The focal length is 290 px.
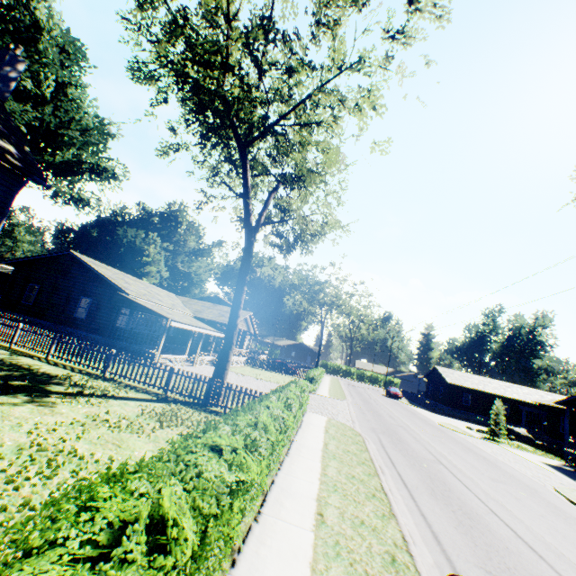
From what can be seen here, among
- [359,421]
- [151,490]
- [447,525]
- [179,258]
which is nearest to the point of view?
[151,490]

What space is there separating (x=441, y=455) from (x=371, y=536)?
11.7m

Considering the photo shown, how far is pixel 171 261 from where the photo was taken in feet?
201

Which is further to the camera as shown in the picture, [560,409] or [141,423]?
[560,409]

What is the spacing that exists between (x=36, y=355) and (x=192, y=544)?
17.3 meters

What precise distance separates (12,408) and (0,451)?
2820 mm

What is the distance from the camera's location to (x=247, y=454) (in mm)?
4672

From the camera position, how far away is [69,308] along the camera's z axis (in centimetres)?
2181

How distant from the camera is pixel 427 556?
5.97m

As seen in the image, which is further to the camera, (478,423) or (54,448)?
(478,423)

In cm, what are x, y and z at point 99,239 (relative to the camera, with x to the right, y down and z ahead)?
(-3693, -943, 5641)

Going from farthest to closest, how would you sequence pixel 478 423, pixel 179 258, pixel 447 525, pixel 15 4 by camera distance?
pixel 179 258
pixel 478 423
pixel 15 4
pixel 447 525

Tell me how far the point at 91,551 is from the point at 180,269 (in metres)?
68.2

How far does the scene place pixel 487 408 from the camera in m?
41.1

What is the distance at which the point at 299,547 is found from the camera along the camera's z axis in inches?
201

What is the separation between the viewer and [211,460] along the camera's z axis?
3824mm

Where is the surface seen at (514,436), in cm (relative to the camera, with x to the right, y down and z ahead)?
(2389, 1562, 3039)

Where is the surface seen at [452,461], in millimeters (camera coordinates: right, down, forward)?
(8278, 8732, 14516)

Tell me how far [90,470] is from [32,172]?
959cm

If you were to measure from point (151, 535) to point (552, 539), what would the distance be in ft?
38.3

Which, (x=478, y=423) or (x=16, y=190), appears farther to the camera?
(x=478, y=423)

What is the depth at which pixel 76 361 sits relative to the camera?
1475 centimetres

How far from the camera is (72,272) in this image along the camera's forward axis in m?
22.6
